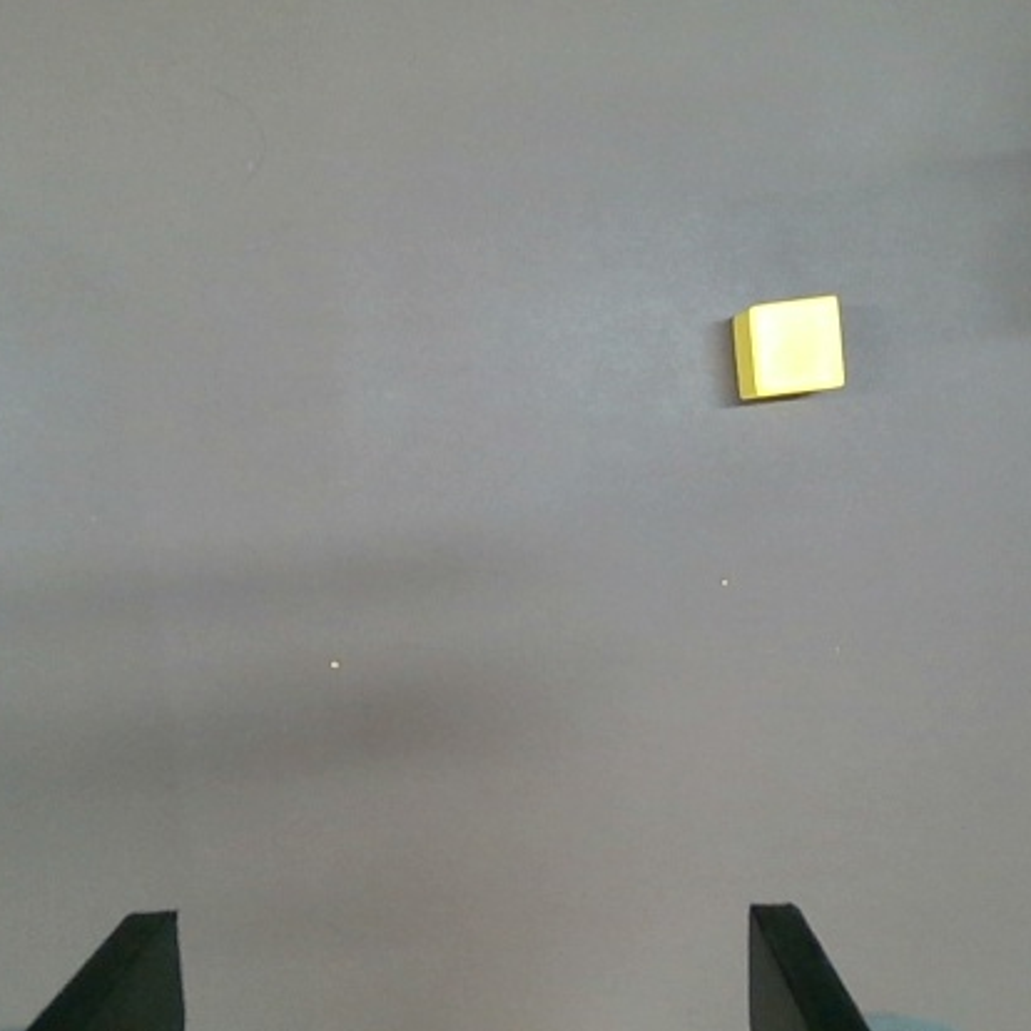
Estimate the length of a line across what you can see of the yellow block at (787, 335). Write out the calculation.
Physical size ≈ 5.1 cm
Edge pixels: (783, 301), (794, 395)
Size in pixels = sqrt((794 - 783)^2 + (395 - 301)^2) = 95 px
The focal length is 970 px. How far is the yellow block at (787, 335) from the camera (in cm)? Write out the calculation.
Distance from the camera = focal length * physical size / size in pixels = 970 * 5.1 / 95 = 52.1 cm
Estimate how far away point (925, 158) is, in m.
0.555
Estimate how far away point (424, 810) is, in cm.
61.6
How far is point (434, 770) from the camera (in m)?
0.612
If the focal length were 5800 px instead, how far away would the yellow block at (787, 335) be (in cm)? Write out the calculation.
Distance from the camera = focal length * physical size / size in pixels = 5800 * 5.1 / 95 = 311.4 cm
